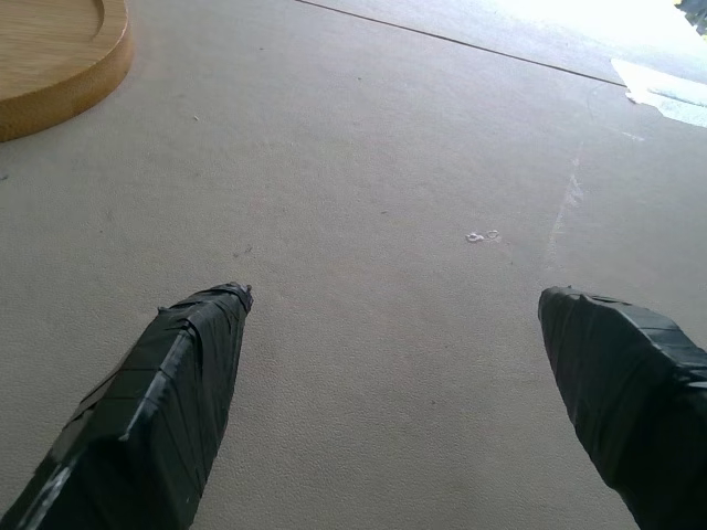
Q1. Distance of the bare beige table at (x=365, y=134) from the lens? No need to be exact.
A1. 18 centimeters

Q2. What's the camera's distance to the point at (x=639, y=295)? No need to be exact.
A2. 15 centimeters

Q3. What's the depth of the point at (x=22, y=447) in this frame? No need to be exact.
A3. 9 centimeters

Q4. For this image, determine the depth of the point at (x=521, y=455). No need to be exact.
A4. 11 centimeters

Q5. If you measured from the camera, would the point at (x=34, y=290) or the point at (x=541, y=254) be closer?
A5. The point at (x=34, y=290)

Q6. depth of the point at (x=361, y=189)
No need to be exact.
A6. 16 centimeters

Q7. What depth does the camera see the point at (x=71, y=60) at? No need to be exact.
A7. 15 centimeters

